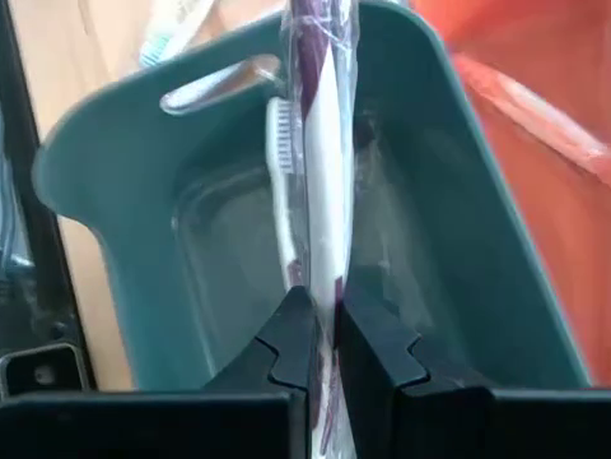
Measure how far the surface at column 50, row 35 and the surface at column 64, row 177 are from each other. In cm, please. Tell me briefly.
~15.4 cm

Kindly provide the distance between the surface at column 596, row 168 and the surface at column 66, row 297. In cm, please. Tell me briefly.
Straight line: 26.1 cm.

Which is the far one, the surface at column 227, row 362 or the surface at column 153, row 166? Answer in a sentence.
The surface at column 227, row 362 is further away.

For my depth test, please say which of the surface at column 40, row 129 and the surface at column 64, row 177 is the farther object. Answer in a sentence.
The farther one is the surface at column 40, row 129.

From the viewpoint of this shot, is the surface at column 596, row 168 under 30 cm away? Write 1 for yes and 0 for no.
1

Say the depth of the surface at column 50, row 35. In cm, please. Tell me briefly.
23.9 cm, roughly.

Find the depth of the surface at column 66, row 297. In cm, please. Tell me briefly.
21.4 cm from the camera.

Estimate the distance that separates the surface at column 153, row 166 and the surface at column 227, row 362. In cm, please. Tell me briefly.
roughly 9.5 cm

